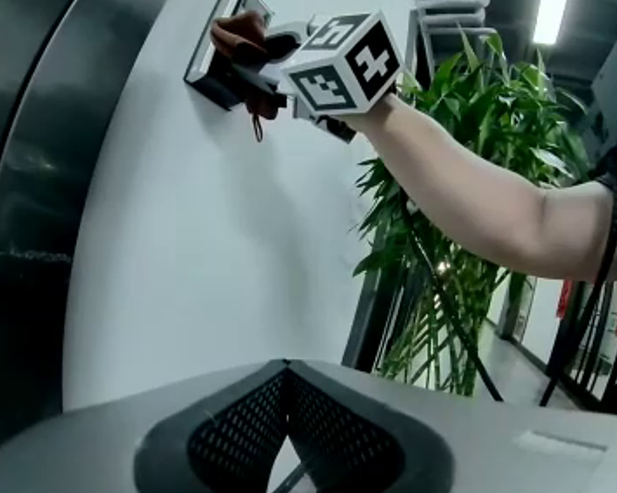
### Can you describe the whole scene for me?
A person's bare arm reaches in from the right toward something dark-framed on a white wall, with a cube covered in black and white markers near the wrist. A leafy green plant stands behind the arm, and a corridor can be seen in the background. Dark gripper fingers with a perforated texture are at the bottom of the view.

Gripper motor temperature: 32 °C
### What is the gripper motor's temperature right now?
The gripper motor's temperature is 32 °C.

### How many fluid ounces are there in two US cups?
There are 16 US fluid ounces in two US cups.

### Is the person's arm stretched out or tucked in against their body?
The arm is stretched out toward the wall.

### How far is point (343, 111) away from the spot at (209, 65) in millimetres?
185mm

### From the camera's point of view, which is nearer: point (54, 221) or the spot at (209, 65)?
point (54, 221)

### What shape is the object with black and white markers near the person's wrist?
It is shaped like a cube.

